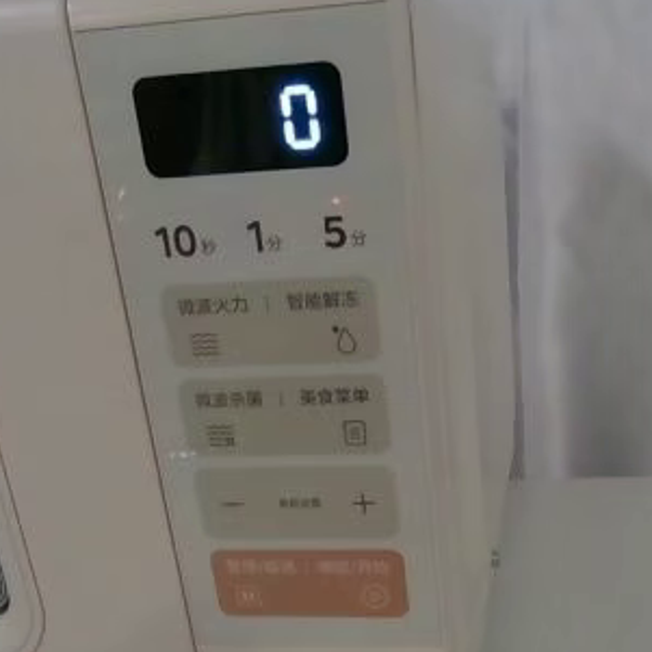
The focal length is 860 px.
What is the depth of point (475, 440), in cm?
31.4
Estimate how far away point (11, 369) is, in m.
0.240
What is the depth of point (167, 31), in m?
0.200
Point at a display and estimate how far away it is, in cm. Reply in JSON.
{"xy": [263, 118], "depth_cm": 20.6}
